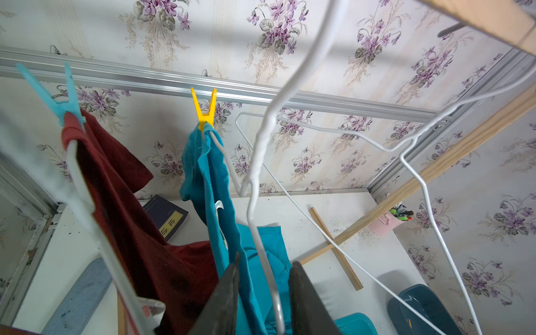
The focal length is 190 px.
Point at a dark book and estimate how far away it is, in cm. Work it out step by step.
Pixel: (167, 217)
Endpoints: (148, 200), (179, 228)
Apparent size = √((179 − 148)² + (228 − 200)²) = 42 px
Actual size ≈ 12.9 cm
Distance = focal length × actual size / apparent size = 190 × 12.9 / 42 = 58.4 cm
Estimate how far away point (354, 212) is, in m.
0.782
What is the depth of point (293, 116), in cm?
53.3
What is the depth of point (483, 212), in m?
0.587
